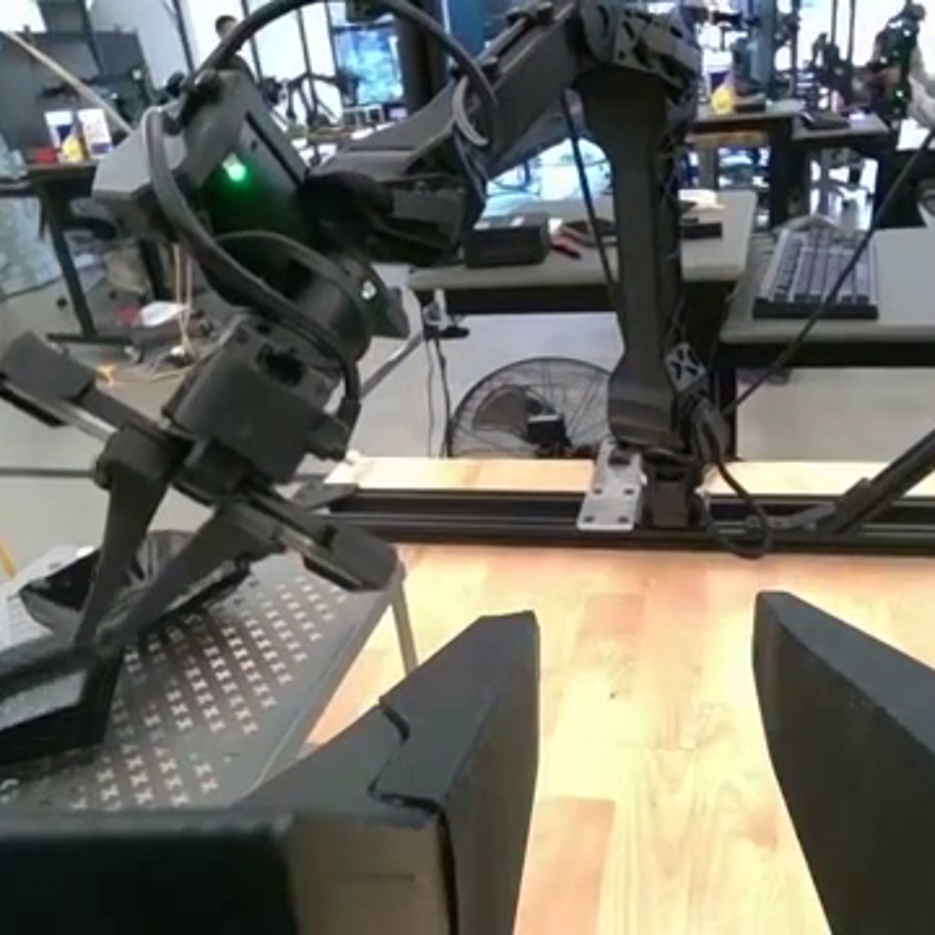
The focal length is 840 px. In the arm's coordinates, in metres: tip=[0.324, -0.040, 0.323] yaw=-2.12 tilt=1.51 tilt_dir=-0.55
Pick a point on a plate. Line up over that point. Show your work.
Plate: pixel (29, 699)
Where the gripper would land: below the image
Offset right in the image: about -0.237 m
Offset up in the image: about 0.187 m
Image right, in the arm's axes = (cos(yaw), sin(yaw)) = (cos(-2.12), sin(-2.12)) = (-0.522, -0.853)
Image up, in the arm's axes = (-sin(yaw), cos(yaw)) = (0.853, -0.522)
Move = offset right * image right + offset up * image up = -0.237 * (-0.522, -0.853) + 0.187 * (0.853, -0.522) = (0.283, 0.105) m
New position = tip + move = (0.324, -0.040) + (0.283, 0.105) = (0.607, 0.065) m
Distance to move = sqrt(0.283^2 + 0.105^2) = 0.302 m
Lined up already (within 0.02 m)? 0.302 >= 0.02, so no
